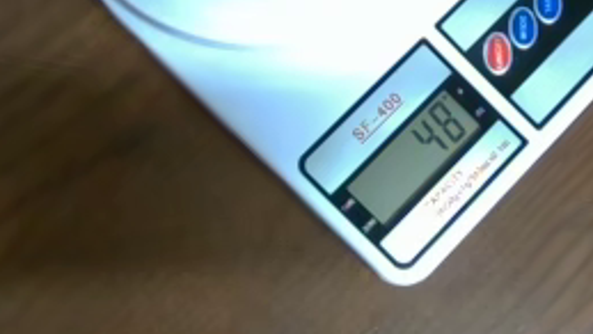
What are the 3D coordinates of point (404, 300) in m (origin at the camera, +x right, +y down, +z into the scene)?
(0.040, 0.050, 0.274)

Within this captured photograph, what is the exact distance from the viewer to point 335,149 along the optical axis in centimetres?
26.6

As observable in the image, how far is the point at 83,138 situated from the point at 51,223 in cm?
3.4

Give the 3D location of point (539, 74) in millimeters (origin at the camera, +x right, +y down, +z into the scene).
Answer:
(91, -35, 271)

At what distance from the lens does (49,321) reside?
0.281 m

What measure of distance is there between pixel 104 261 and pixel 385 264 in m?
0.105

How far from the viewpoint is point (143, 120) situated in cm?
29.5

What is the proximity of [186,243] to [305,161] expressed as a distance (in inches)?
2.23

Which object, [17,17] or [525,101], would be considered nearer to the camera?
[525,101]

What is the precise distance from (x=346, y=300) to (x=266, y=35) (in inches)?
3.96

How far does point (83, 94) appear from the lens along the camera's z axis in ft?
0.979

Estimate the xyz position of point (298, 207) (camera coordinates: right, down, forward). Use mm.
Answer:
(2, 15, 284)

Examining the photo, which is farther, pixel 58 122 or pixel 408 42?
pixel 58 122

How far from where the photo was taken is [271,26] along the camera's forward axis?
262mm

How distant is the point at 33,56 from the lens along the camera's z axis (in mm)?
303

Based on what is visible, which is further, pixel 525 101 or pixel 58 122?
pixel 58 122

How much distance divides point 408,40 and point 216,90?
72 millimetres

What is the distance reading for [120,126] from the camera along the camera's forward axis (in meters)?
0.295

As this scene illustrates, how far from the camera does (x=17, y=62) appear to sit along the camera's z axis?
11.92 inches

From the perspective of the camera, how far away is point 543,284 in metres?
0.272

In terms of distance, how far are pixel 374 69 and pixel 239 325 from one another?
0.347 ft
